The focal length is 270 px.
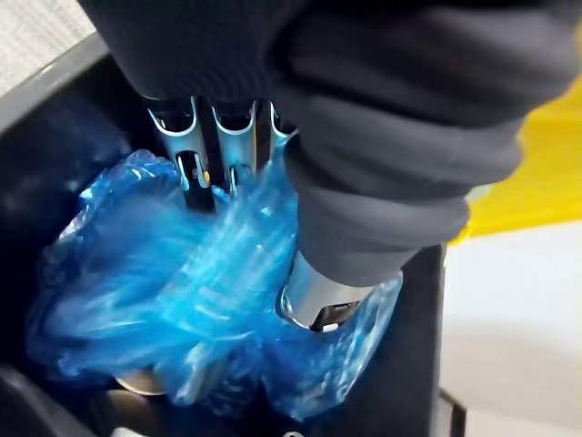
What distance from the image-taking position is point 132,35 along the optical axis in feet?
0.213

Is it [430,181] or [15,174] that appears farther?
[15,174]

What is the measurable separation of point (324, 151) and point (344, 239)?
1.05 inches

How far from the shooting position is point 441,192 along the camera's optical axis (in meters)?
0.064

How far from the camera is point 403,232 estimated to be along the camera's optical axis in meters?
0.067

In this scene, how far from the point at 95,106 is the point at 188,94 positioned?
11.0 cm

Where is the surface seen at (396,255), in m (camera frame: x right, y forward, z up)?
(0.029, 0.081, -0.008)

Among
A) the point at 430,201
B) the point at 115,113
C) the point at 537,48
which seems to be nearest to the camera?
the point at 537,48

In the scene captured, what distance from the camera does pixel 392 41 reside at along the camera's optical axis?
51 millimetres

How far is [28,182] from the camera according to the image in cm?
13.9

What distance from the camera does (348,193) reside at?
6.6 cm

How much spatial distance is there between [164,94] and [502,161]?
9.0 cm

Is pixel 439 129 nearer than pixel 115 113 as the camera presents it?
Yes

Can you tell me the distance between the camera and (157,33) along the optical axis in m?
0.063

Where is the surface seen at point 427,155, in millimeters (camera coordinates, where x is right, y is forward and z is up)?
(26, 56, 15)

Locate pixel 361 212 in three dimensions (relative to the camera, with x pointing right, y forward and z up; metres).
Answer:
(0.015, 0.066, 0.003)

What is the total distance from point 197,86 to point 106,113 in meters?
0.123

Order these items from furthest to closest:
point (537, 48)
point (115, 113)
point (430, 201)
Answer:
point (115, 113) → point (430, 201) → point (537, 48)

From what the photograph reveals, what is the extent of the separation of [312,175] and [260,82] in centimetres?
2.6

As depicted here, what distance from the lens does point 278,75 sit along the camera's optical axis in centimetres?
6.3

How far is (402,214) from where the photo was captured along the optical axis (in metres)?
0.065

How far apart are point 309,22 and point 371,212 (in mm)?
41

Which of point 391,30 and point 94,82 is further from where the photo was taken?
point 94,82
